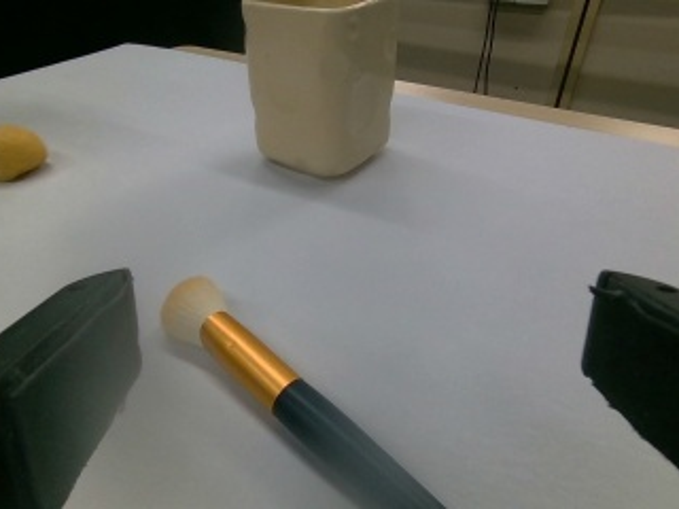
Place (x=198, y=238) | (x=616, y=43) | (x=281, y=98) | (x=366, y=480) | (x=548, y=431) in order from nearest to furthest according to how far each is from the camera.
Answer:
(x=366, y=480), (x=548, y=431), (x=198, y=238), (x=281, y=98), (x=616, y=43)

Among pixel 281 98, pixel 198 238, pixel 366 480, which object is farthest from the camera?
pixel 281 98

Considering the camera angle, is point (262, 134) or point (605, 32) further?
point (605, 32)

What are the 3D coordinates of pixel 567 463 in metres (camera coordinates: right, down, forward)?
(0.078, 0.072, 0.161)

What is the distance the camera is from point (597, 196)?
299 millimetres

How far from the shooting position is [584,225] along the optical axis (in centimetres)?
27.4

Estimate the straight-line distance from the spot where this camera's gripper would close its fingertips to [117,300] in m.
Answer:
0.055

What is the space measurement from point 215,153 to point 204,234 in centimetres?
11.0

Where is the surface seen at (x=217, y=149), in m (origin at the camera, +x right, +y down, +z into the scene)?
(-0.097, -0.083, 0.362)

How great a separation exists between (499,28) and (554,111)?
104.8cm

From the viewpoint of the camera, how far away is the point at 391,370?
192 mm

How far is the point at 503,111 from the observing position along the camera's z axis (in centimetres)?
47.3

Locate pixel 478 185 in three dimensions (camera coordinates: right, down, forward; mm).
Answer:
(93, -46, 313)

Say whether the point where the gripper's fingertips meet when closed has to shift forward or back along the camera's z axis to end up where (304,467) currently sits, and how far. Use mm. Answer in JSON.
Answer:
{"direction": "forward", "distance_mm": 46}

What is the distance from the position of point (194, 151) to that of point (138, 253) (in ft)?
0.436

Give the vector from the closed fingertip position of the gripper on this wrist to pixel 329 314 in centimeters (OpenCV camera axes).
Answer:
(-0.8, 2.2, 10.5)

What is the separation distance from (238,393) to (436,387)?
0.259ft

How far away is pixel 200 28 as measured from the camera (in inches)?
47.07

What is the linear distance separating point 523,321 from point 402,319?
0.055 m

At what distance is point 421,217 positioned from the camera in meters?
0.283

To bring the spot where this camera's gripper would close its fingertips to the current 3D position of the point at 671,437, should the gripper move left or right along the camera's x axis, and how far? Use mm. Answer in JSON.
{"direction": "right", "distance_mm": 49}

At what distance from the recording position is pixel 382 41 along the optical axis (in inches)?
11.46

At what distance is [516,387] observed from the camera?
186 mm

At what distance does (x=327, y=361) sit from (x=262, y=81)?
0.634 ft

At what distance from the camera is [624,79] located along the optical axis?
1.287 metres

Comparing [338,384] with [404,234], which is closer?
[338,384]

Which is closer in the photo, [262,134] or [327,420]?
[327,420]
